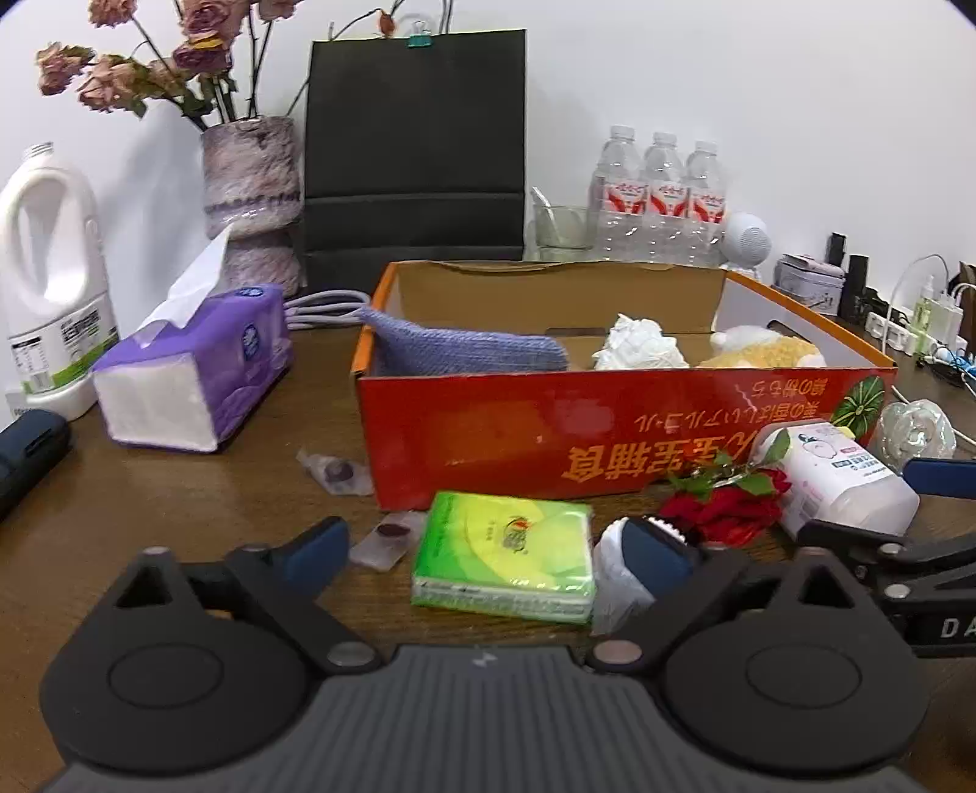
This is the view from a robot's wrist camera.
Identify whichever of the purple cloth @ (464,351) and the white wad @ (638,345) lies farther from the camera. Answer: white wad
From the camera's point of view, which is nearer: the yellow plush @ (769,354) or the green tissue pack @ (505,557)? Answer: green tissue pack
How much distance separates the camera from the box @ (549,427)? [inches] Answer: 7.5
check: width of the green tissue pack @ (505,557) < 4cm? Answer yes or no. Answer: No.
